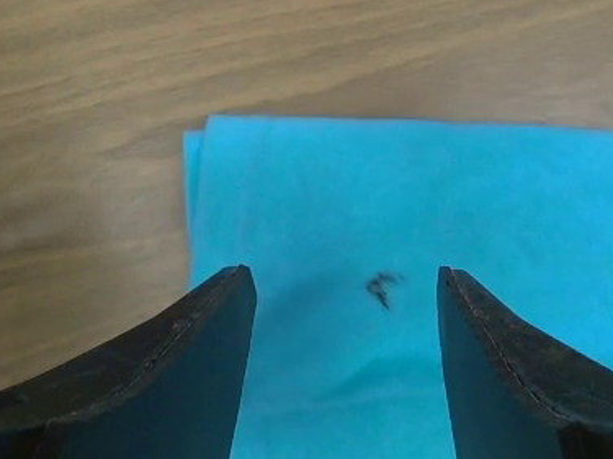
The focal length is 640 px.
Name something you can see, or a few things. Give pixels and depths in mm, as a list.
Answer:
- shirt [577, 237]: 208 mm

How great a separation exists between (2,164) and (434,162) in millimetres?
137

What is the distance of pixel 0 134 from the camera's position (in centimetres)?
20.9

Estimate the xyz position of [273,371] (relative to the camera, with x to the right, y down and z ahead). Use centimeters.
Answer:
(-1.0, 4.6, 21.0)

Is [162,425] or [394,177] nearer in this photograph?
[162,425]

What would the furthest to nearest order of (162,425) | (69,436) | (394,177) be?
(394,177) → (162,425) → (69,436)

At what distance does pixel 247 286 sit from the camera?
15.1 centimetres

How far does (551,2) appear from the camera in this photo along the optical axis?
206 mm

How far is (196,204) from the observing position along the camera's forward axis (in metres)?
0.21

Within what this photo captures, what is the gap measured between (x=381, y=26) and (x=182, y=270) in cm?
10.2

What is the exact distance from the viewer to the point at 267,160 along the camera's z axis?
20.7cm

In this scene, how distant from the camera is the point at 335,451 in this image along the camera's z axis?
0.21m

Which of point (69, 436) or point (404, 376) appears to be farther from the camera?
point (404, 376)

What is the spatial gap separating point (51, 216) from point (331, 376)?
103 millimetres

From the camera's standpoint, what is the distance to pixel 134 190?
0.687 ft

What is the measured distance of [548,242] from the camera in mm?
208

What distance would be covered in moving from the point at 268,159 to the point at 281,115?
0.01m

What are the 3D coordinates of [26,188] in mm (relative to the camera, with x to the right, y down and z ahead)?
(-87, -13, 210)
